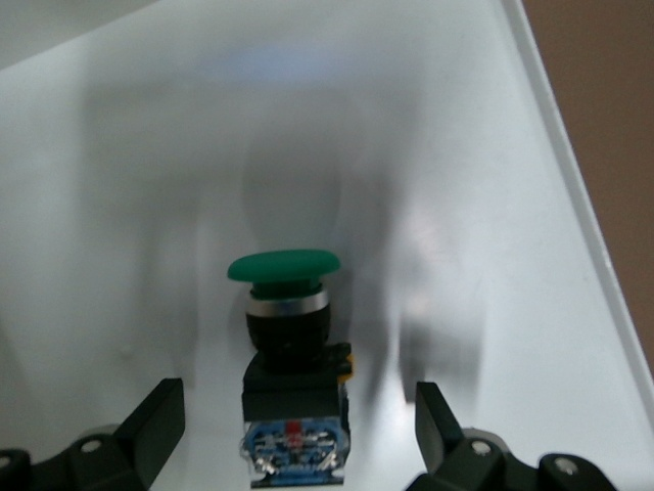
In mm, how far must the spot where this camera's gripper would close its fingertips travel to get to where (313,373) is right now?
37

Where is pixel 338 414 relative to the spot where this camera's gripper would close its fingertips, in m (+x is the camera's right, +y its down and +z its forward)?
(0.014, -0.004, -0.033)

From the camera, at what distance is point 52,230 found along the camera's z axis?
0.166m

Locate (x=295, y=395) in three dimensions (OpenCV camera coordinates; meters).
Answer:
(-0.011, 0.049, 0.130)

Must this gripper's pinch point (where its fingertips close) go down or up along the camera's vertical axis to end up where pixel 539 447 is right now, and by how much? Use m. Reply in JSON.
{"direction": "down", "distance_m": 0.023}

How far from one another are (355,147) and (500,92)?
6.1cm

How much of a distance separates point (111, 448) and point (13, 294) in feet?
0.345

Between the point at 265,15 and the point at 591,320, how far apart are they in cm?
18.0

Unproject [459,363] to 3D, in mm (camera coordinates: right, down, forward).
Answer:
(53, 48, 162)

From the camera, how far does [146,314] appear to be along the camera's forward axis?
0.166 m

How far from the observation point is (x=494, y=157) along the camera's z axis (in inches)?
6.16

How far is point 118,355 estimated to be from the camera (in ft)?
0.551

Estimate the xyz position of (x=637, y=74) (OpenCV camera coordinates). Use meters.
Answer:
(0.126, -0.071, 0.161)

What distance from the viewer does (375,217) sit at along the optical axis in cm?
16.0

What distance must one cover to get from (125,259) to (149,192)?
3.0 cm

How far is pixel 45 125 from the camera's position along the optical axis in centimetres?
16.3

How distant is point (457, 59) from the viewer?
0.507 ft

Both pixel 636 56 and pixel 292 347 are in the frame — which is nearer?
pixel 292 347

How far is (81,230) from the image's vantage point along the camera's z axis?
0.166 metres

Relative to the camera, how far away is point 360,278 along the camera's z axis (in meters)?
0.161

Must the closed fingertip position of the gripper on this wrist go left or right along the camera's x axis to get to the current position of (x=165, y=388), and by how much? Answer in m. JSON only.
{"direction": "left", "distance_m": 0.047}

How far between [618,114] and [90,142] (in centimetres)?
21.9

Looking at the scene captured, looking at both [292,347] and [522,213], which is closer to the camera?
[292,347]

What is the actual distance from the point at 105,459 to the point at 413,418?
0.113m
